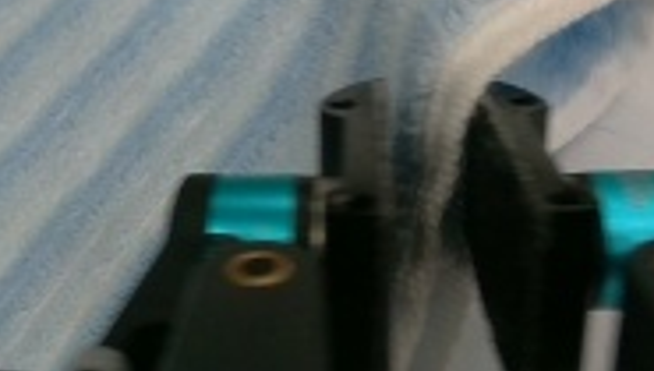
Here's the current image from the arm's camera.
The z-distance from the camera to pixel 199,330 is 2.4 inches.
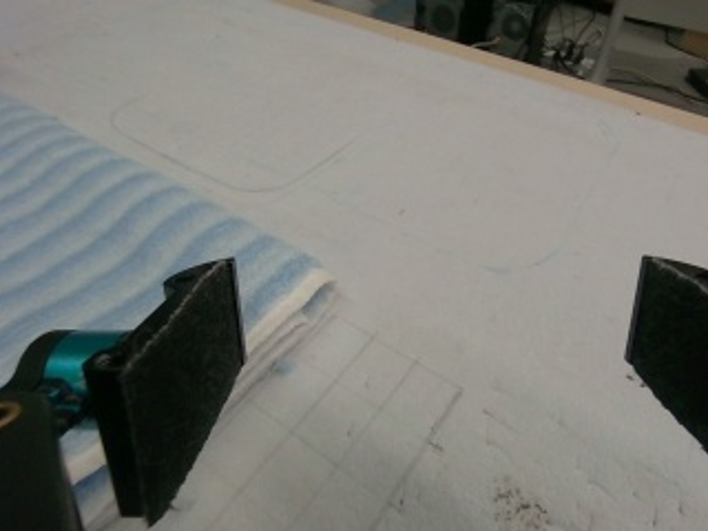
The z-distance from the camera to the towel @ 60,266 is 8.5 inches.
